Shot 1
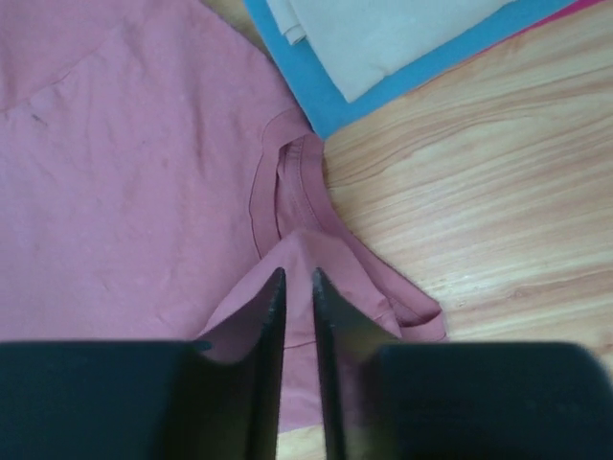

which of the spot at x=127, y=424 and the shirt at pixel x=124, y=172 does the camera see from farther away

the shirt at pixel x=124, y=172

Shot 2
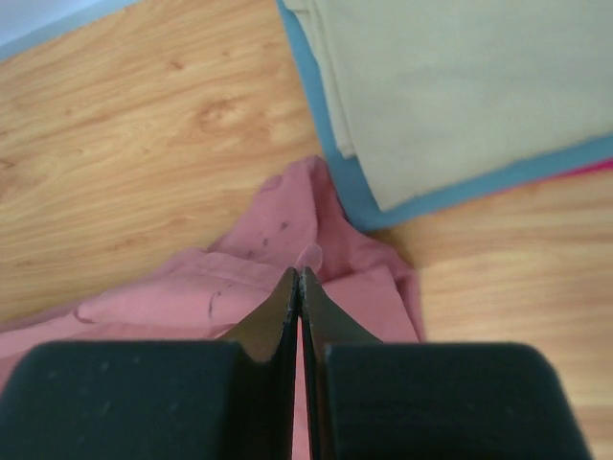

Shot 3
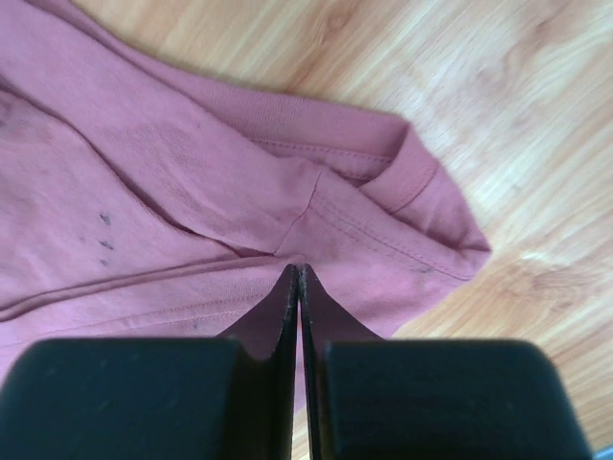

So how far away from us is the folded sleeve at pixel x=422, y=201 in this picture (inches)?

approximately 6.0 inches

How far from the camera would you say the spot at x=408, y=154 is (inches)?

approximately 5.7 inches

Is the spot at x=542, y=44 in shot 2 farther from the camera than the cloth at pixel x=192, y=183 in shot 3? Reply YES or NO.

YES

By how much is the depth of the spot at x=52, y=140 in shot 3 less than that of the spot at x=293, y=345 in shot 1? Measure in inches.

5.6 inches

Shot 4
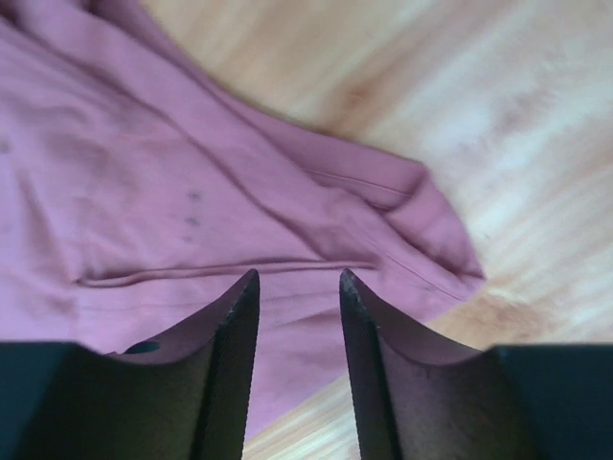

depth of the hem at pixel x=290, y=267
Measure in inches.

approximately 8.2 inches

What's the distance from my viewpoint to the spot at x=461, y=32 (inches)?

approximately 6.2 inches

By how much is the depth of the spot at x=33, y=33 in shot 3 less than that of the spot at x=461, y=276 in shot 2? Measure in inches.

5.5 inches

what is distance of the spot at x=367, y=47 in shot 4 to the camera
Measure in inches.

approximately 6.5 inches

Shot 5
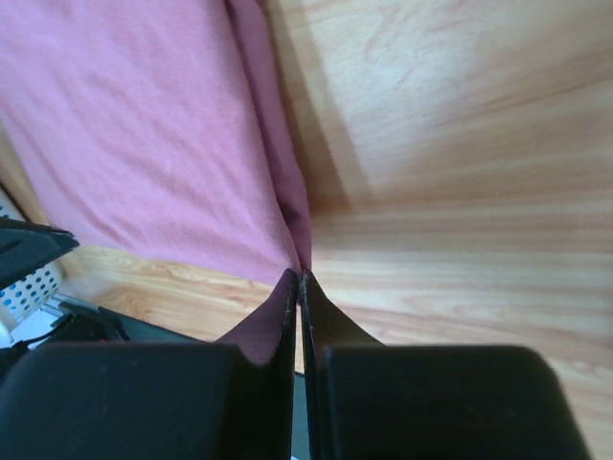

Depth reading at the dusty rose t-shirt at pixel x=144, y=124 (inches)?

approximately 7.1 inches

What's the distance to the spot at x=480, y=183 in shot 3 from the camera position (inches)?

approximately 5.9 inches

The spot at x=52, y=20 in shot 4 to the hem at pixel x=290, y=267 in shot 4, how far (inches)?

approximately 6.6 inches

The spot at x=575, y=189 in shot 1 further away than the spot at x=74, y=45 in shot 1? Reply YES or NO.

NO

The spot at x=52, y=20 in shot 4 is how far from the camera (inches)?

approximately 6.8 inches

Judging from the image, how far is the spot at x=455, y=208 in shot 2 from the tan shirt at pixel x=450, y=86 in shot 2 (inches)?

approximately 3.6 inches

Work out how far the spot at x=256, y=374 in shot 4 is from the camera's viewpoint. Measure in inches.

approximately 9.7 inches

